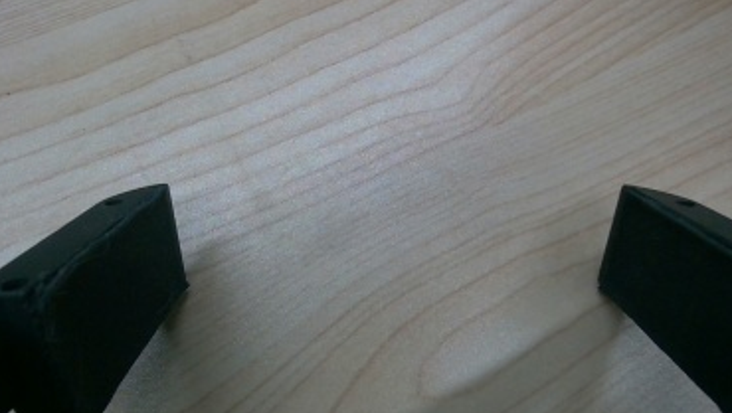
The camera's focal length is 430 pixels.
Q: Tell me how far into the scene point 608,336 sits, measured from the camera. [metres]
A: 0.093
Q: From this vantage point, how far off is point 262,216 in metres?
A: 0.102
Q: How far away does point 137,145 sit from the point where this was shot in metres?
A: 0.109
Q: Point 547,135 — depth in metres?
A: 0.113
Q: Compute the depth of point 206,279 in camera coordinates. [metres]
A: 0.096
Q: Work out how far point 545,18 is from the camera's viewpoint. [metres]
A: 0.128
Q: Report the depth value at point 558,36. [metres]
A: 0.126
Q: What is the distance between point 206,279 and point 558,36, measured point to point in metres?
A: 0.117
